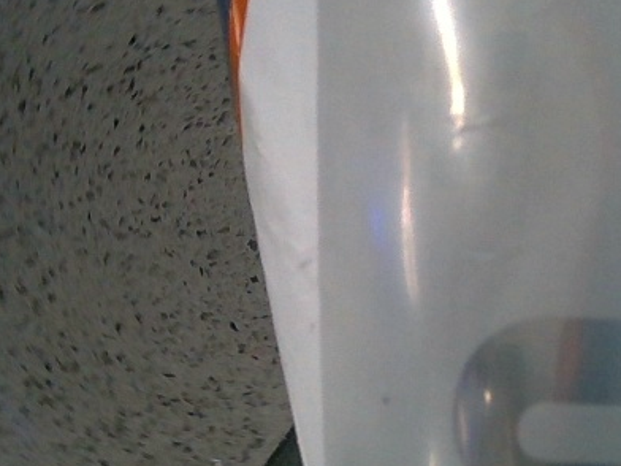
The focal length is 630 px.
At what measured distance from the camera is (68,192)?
6.38 inches

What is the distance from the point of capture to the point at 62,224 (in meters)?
0.16

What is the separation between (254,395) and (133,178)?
63mm

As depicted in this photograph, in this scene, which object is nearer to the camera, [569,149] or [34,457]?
[569,149]

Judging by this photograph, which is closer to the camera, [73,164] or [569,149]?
[569,149]

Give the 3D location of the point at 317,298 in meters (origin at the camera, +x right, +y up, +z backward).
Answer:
(0.001, -0.009, -0.088)

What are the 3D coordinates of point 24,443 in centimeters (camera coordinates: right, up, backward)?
(-6.9, -5.1, -15.7)

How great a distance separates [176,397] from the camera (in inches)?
6.39

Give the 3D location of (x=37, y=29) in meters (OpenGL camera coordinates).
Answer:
(-0.068, 0.051, -0.163)

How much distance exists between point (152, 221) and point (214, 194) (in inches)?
0.66

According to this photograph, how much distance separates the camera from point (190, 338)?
164 mm

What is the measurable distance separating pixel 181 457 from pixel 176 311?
37 mm

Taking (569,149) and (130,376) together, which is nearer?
(569,149)

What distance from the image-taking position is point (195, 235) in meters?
0.17

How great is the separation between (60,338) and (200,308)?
0.03m

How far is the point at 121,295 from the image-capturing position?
0.16 m

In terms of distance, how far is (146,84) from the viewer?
0.17 m

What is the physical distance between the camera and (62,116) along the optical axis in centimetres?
16.2

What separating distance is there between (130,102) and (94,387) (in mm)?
72

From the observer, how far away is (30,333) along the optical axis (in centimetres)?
15.9

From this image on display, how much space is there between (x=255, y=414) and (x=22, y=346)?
5.9cm
